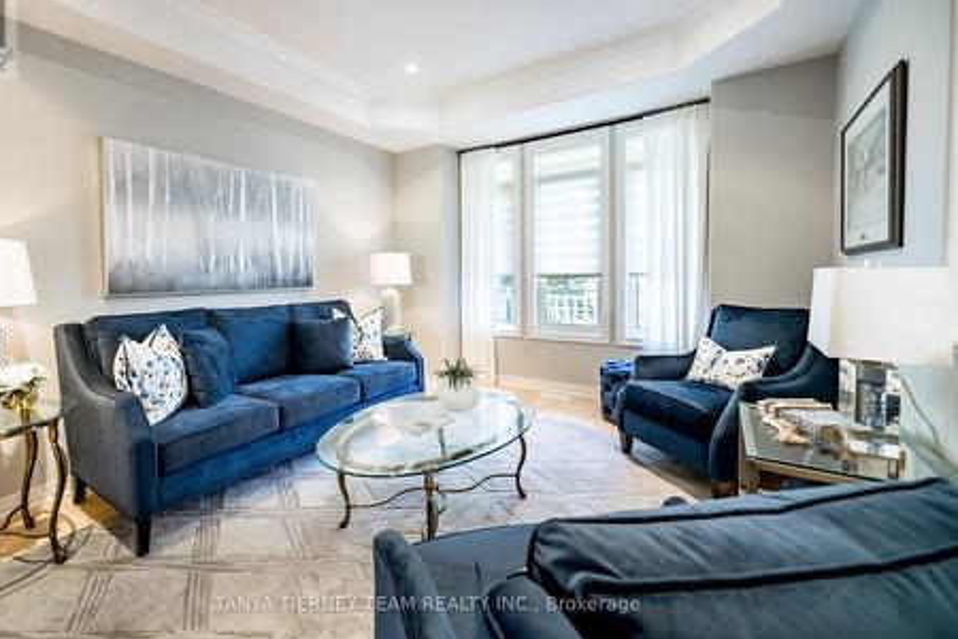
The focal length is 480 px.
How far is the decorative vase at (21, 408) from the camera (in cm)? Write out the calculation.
Edge pixels: (0, 402), (37, 402)
True size ≈ 16.4 cm
Size in the image = 37 - 0 = 37 px
Depth = focal length · true size / size in the image = 480 · 16.4 / 37 = 212.8 cm
